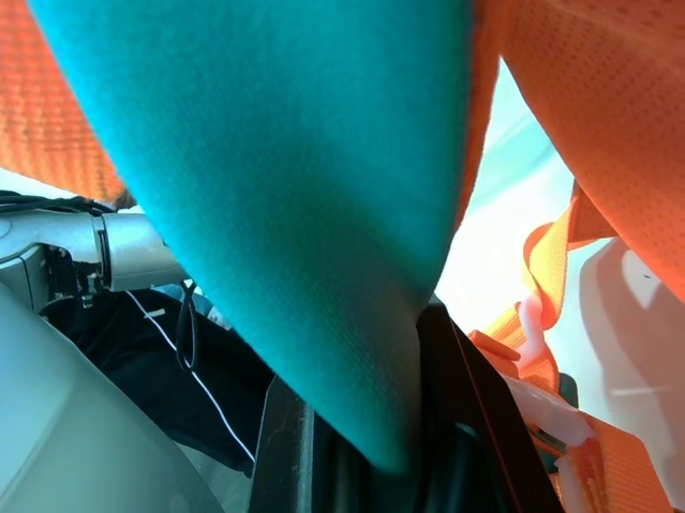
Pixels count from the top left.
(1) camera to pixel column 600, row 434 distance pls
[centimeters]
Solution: About 11.4cm.
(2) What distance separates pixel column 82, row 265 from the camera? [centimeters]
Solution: About 29.8cm.
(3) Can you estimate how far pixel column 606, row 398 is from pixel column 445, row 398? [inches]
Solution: About 7.8in.
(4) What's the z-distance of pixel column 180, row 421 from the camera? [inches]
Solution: About 31.8in.
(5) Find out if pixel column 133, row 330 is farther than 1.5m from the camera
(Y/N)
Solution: N.
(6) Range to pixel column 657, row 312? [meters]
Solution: About 0.208m.
